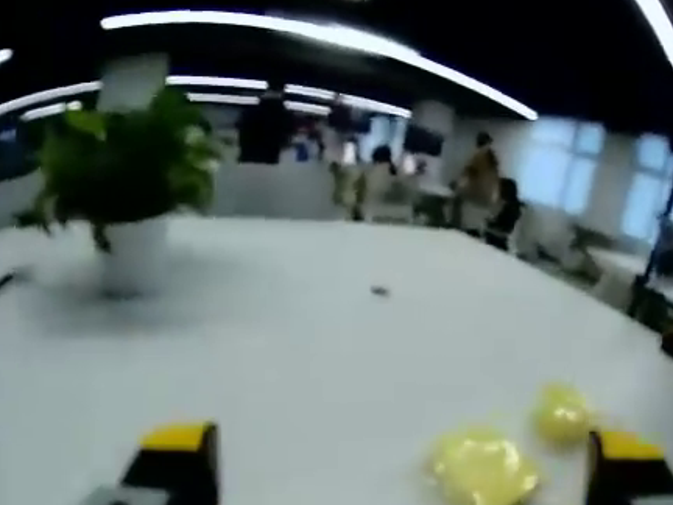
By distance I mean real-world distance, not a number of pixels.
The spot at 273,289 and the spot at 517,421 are 44.0 centimeters apart.
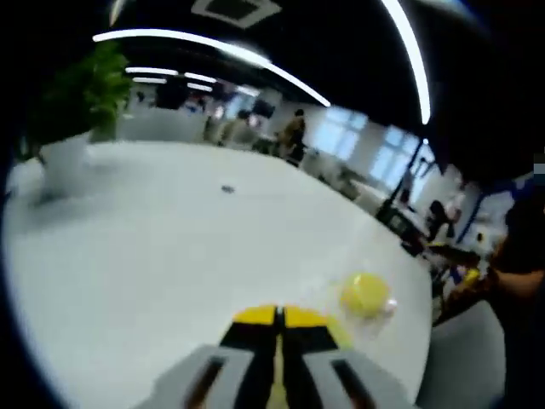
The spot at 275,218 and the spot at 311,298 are 21.6 centimeters apart.
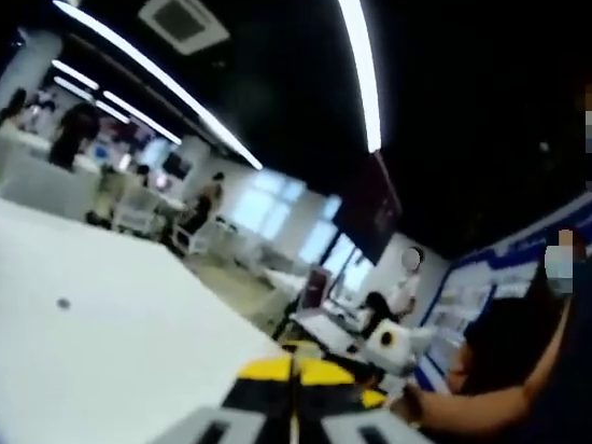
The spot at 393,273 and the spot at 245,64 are 415.7 centimeters apart.
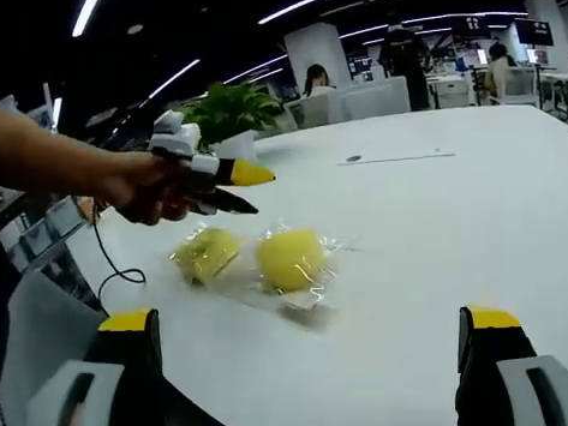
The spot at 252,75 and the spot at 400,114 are 512.3 centimeters apart.
